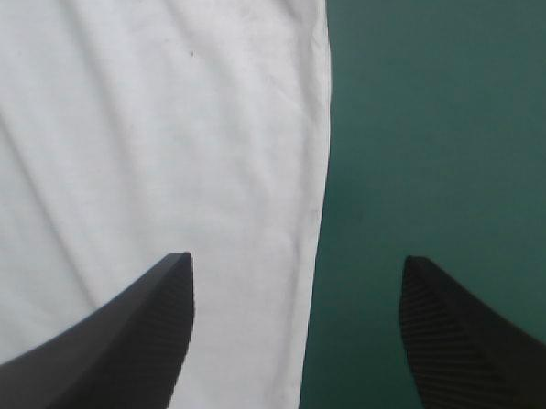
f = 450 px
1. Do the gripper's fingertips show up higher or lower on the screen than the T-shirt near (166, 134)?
lower
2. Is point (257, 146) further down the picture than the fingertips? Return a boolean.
false
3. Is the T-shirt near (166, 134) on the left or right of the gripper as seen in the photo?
left
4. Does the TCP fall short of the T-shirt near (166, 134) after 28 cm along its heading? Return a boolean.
false
